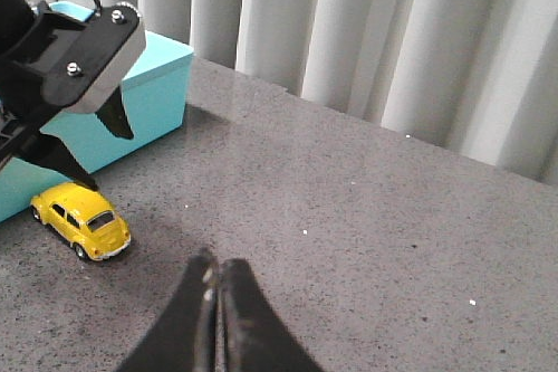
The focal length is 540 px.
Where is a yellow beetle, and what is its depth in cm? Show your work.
Position in the image: (78, 212)
Opposite edges: (65, 238), (102, 196)
Span in pixels = √((102 - 65)² + (238 - 196)²) = 56 px
Physical span ≈ 4.7 cm
Depth = focal length · physical span / span in pixels = 540 · 4.7 / 56 = 45.3 cm
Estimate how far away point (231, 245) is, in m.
0.50
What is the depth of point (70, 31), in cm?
34.1
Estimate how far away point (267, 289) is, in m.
0.46
